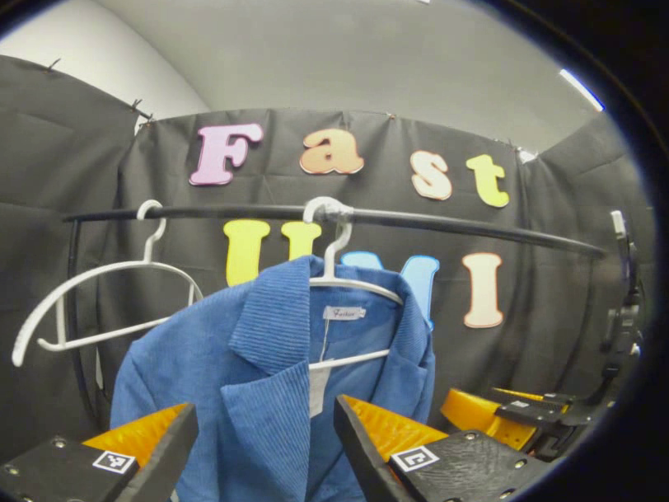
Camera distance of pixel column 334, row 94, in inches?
92.9 inches
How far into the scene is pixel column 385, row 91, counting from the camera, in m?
2.238 meters
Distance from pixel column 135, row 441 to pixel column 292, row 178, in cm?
104.1 centimeters
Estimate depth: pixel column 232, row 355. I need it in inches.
7.8 inches
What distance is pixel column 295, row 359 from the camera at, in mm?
207 millimeters
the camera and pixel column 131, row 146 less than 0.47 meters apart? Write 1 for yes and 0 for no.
0
